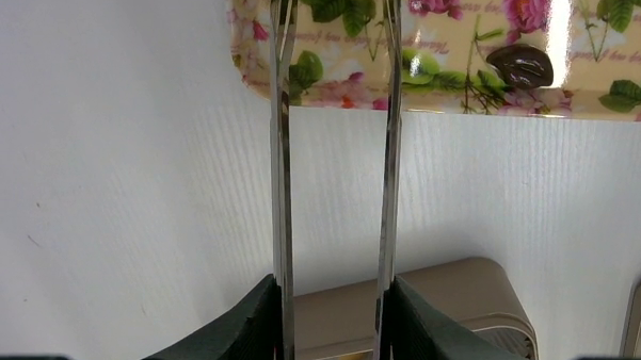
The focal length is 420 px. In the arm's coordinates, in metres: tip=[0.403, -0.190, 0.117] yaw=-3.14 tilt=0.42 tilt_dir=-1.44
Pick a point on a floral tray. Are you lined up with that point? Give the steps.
Floral tray: at (608, 31)
Going straight down, the gripper lands at: (343, 189)
Error right in the image ≈ 0.121 m
Error up in the image ≈ 0.084 m
Image right, in the arm's axes = (cos(yaw), sin(yaw)) = (cos(-3.14), sin(-3.14)) = (-1.000, -0.002)
Image up, in the arm's axes = (-sin(yaw), cos(yaw)) = (0.002, -1.000)
Move = error right × image right + error up × image up = 0.121 × (-1.000, -0.002) + 0.084 × (0.002, -1.000) = (-0.121, -0.084) m
Target = tip + move = (0.403, -0.190) + (-0.121, -0.084) = (0.282, -0.274) m
Distance to move = √((-0.121)² + (-0.084)²) = 0.147 m
Lined up (within 0.02 m)? 0.147 ≥ 0.02, so no
